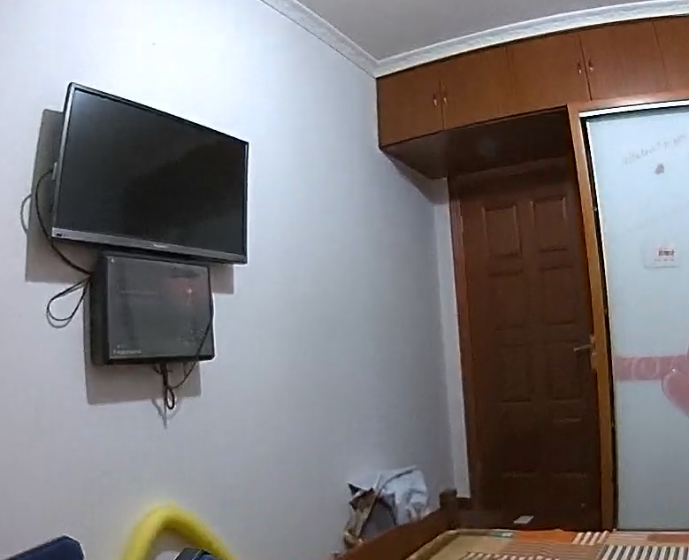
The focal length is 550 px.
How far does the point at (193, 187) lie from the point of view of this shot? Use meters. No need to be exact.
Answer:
Roughly 1.7 m.
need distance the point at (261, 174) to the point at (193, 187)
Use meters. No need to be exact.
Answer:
Roughly 0.5 m.
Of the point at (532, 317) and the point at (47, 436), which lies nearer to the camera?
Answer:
The point at (47, 436).
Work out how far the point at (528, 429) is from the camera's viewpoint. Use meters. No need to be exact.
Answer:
Roughly 2.9 m.
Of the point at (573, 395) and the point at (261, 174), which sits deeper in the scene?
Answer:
The point at (573, 395).
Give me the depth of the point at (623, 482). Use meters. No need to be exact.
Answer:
Roughly 2.0 m.
